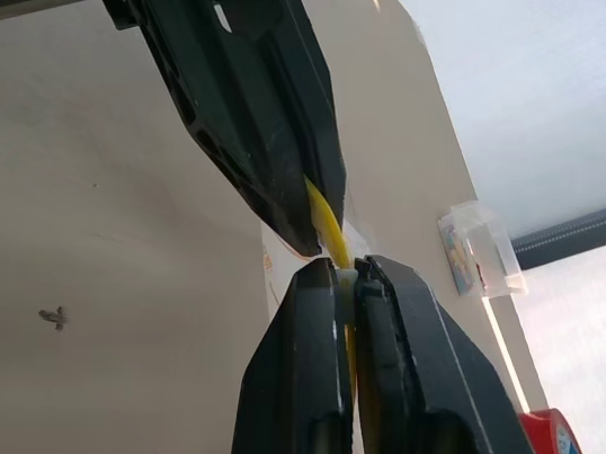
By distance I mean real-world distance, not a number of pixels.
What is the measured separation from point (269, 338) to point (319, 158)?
0.045m

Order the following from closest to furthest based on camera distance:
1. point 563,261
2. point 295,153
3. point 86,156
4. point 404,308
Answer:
1. point 404,308
2. point 295,153
3. point 86,156
4. point 563,261

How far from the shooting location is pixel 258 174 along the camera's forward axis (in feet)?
0.306

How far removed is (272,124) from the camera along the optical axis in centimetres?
9.3

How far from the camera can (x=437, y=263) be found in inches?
17.16

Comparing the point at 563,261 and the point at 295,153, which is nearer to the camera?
the point at 295,153

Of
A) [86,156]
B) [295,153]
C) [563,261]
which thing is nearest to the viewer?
[295,153]

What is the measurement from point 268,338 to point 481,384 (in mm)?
32

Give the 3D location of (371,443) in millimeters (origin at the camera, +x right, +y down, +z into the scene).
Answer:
(10, 32, 65)

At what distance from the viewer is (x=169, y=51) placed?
0.088m

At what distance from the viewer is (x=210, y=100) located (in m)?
0.090

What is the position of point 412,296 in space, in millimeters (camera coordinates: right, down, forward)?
(18, 12, 73)

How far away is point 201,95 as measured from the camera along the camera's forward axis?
8.9cm

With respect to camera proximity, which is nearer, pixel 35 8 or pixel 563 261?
pixel 35 8

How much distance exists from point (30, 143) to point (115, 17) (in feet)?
0.220

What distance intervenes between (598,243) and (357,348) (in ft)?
2.909

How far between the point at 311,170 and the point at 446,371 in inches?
2.12

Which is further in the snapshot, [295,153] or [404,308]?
[295,153]

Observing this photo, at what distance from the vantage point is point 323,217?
3.97 inches

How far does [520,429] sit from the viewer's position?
2.24 inches

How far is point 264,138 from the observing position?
91 millimetres

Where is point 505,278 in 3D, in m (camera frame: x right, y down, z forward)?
(0.221, 0.057, 0.481)
